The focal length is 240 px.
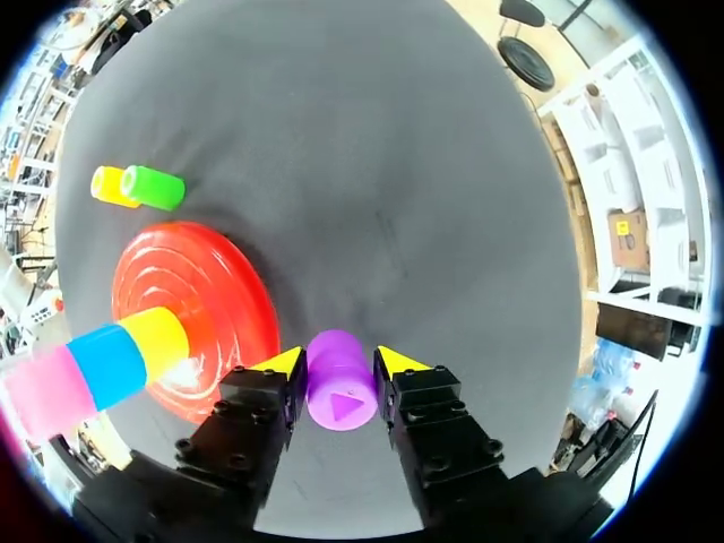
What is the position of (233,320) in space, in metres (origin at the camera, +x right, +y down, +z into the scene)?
(-0.072, 0.036, 0.136)

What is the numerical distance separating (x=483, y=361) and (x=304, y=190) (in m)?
0.189

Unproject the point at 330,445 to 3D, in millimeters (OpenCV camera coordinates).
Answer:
(-15, 160, 166)

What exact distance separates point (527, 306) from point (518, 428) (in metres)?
0.151

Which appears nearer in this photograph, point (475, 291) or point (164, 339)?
point (164, 339)

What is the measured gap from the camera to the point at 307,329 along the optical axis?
0.159 meters

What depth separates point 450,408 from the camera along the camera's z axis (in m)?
0.064

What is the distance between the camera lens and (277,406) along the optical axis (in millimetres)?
67

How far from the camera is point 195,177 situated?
15.4 cm

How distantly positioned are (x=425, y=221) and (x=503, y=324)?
4.15 inches

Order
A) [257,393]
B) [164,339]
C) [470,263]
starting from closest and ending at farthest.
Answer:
[257,393] → [164,339] → [470,263]

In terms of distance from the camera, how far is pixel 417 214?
15.4cm

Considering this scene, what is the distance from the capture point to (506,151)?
149 mm

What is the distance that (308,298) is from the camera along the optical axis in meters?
0.158

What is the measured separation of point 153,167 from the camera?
153mm

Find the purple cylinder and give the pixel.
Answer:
(339, 390)

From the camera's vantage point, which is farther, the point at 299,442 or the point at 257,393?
the point at 299,442

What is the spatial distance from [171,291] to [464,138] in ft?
0.798
